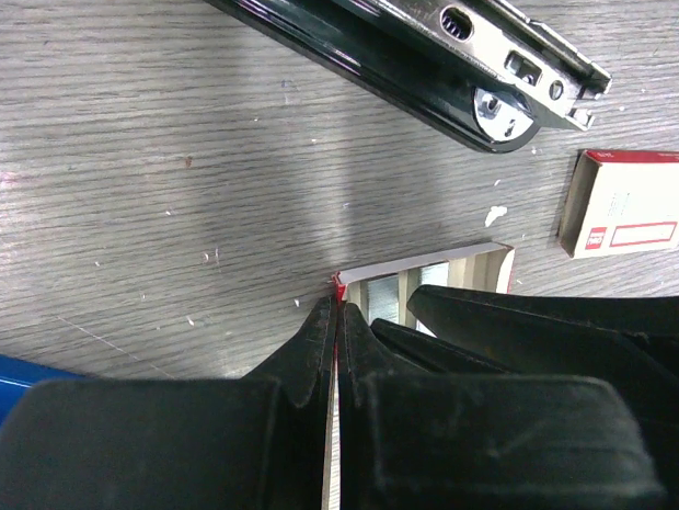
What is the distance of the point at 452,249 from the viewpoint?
16.4 cm

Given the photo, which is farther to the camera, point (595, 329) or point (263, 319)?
point (263, 319)

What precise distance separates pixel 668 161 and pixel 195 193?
0.19 m

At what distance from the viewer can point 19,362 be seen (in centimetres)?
11.8

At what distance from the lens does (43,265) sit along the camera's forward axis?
0.11 m

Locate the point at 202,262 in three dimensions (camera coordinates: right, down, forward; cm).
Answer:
(-4.1, 0.2, 12.9)

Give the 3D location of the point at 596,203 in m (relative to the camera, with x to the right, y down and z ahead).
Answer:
(0.102, -0.020, 0.168)

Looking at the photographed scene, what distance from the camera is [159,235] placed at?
12.1cm

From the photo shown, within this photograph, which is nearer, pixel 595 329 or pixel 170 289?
pixel 595 329

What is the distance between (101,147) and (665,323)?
0.14 meters

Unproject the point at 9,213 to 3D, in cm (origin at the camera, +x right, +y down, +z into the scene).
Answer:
(-8.2, -1.0, 10.6)

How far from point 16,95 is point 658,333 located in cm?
15.3

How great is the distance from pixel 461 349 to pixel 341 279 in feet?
0.16

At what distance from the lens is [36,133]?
4.01 inches

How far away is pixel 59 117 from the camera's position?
103mm

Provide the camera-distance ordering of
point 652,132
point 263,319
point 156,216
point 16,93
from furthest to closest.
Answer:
point 652,132, point 263,319, point 156,216, point 16,93

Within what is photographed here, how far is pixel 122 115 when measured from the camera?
10.7 centimetres

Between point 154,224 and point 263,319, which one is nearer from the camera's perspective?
point 154,224

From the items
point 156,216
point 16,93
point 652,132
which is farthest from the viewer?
point 652,132

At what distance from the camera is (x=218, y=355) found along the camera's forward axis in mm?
143

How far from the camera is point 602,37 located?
0.505 feet

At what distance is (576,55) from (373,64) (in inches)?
2.12

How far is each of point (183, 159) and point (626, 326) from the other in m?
0.12
